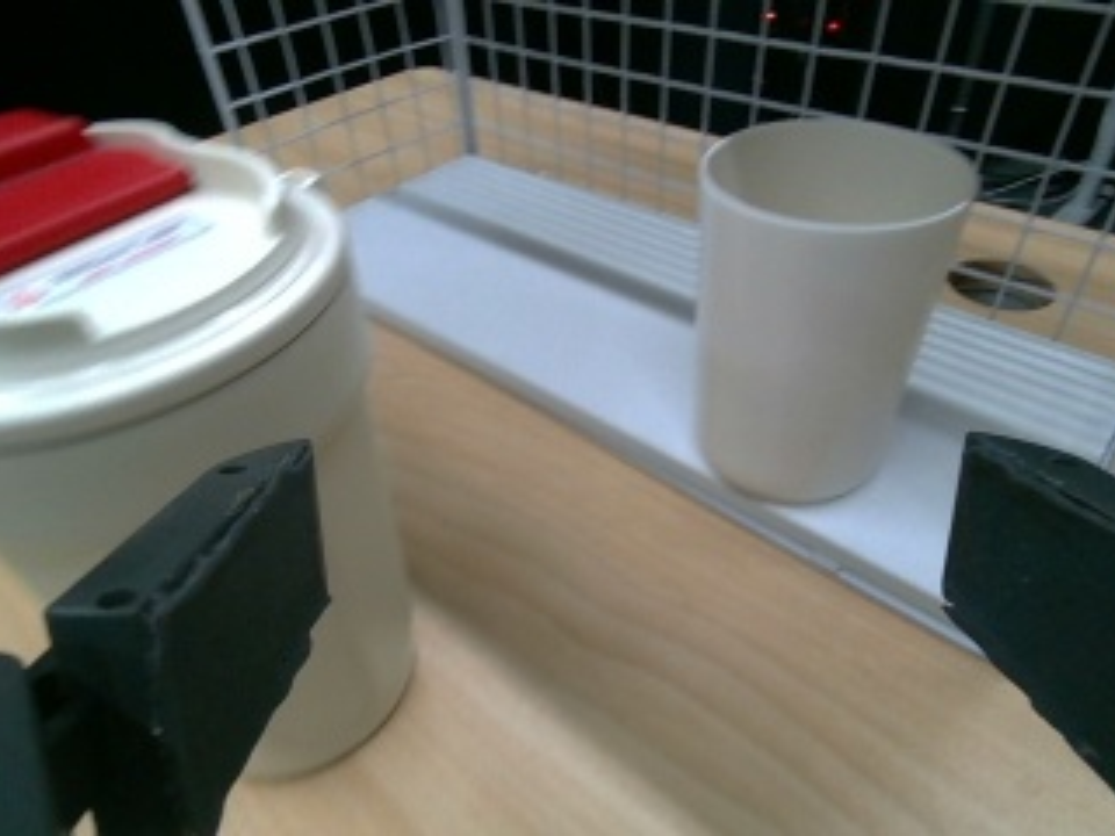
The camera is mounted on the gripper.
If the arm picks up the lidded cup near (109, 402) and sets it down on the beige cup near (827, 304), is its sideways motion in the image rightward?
Yes
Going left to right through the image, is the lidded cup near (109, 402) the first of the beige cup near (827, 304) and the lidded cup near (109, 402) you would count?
Yes
